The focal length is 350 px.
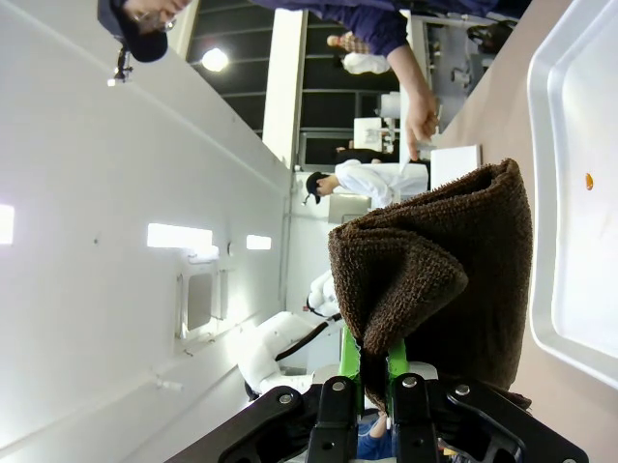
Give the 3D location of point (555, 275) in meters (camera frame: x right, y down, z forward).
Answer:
(0.292, 0.050, 0.345)

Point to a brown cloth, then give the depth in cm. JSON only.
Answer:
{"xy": [453, 261], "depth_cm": 11.3}

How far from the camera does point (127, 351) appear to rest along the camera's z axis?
83.62 inches

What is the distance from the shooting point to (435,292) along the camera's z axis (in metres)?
0.109

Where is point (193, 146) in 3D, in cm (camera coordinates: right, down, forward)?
(-103.7, -77.5, 302.1)

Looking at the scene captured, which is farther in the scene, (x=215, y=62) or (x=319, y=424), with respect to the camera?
(x=215, y=62)

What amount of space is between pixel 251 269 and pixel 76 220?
3.000 metres

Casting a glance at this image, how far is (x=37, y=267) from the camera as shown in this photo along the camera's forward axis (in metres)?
1.411

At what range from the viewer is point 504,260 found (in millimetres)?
119

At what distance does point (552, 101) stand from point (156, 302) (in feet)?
8.928

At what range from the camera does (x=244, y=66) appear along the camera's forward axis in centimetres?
570.4

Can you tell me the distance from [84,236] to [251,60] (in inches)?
196.28

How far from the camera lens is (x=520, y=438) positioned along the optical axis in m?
0.067

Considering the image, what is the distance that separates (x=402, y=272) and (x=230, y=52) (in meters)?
6.626

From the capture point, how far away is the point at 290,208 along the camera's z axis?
591.6 cm

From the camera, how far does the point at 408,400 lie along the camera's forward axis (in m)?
0.089

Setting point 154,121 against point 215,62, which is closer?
point 154,121

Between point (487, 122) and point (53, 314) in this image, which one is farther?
point (53, 314)
